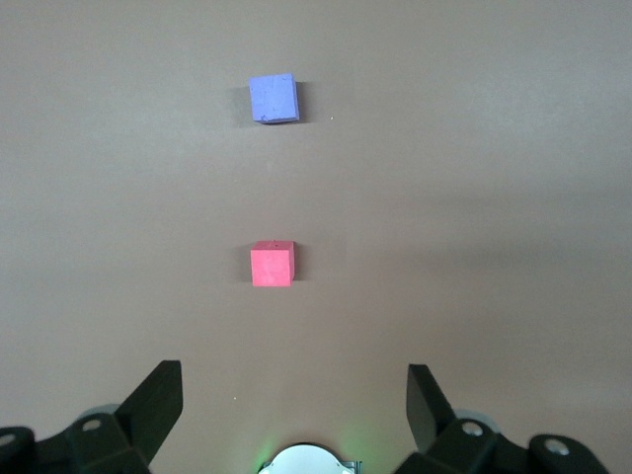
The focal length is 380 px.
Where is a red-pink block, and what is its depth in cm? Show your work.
Position in the image: (273, 264)
Edges: (251, 264), (294, 264)
Size in pixels = 294 - 251 = 43 px
Real size ≈ 6.8 cm
Depth = focal length * real size / size in pixels = 380 * 6.8 / 43 = 60.1 cm
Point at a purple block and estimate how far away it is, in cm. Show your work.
Position in the image: (275, 100)
Edges: (272, 75), (276, 122)
Size in pixels = sqrt((276 - 272)^2 + (122 - 75)^2) = 47 px
Real size ≈ 6.3 cm
Depth = focal length * real size / size in pixels = 380 * 6.3 / 47 = 50.9 cm
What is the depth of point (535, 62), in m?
0.56
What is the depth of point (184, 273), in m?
0.67
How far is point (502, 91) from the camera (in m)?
0.57
